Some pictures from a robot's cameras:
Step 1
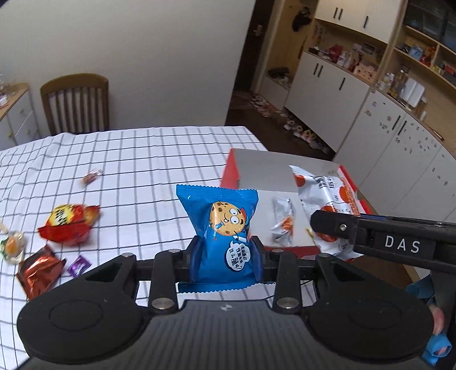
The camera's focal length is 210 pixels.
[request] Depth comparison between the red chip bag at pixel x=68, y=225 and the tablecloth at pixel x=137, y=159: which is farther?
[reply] the tablecloth
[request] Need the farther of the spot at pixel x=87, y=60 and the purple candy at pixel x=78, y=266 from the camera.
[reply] the spot at pixel x=87, y=60
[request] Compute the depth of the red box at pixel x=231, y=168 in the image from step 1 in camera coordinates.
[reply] about 0.38 m
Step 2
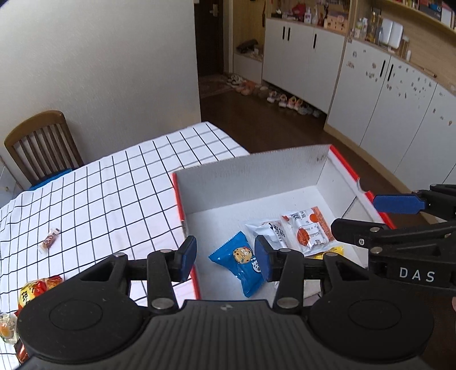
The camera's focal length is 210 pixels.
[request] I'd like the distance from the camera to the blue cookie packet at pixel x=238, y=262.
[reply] about 0.27 m
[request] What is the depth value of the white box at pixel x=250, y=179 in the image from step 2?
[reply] about 0.35 m
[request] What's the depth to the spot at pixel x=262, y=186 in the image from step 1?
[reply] about 0.47 m
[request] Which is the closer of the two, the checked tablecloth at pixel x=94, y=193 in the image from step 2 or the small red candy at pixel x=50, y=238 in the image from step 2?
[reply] the small red candy
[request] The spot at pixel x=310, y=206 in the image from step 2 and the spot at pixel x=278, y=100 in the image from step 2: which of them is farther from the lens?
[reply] the spot at pixel x=278, y=100 in the image from step 2
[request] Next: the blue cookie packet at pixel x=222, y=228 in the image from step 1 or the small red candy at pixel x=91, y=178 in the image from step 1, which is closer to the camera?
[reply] the blue cookie packet
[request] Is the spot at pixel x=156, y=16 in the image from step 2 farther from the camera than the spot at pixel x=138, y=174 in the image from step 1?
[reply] yes
